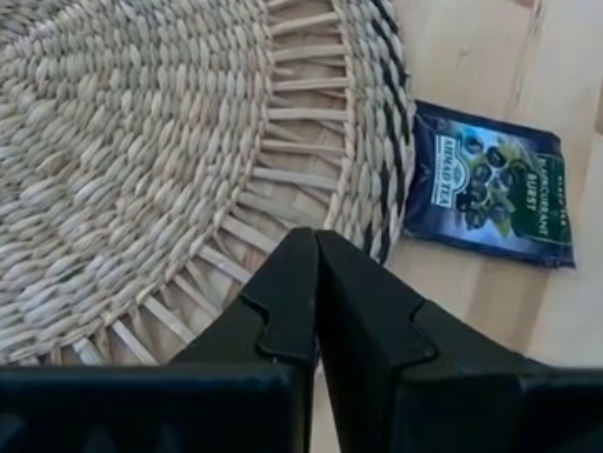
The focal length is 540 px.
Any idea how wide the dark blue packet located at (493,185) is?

6.9 centimeters

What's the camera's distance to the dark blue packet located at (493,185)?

24.0 centimeters

